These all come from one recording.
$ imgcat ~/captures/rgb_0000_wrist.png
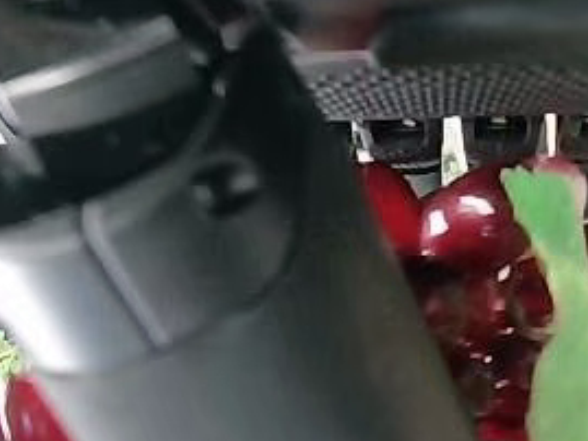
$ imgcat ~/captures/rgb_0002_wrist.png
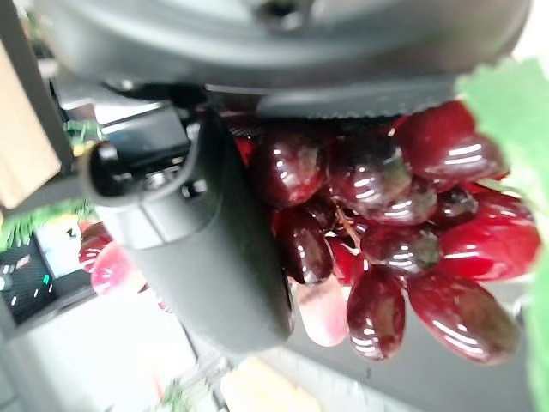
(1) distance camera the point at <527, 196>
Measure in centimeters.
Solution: 7.6
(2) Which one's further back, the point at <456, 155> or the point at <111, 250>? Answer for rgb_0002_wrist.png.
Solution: point at <111, 250>
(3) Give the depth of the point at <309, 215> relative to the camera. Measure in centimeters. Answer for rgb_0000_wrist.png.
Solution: 6.4
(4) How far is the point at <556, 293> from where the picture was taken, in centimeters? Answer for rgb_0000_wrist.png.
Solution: 10.0
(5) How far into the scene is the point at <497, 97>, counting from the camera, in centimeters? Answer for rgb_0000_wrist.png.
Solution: 8.3
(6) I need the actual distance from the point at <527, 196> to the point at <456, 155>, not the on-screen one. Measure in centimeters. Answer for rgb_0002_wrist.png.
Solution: 2.8
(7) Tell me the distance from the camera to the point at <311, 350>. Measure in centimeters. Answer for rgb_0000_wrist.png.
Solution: 6.4
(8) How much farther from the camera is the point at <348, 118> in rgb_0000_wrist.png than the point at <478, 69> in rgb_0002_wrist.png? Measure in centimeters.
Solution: 4.2
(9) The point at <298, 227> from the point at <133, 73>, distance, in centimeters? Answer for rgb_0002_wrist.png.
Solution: 5.8
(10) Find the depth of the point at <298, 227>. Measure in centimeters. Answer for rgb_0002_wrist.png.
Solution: 8.5
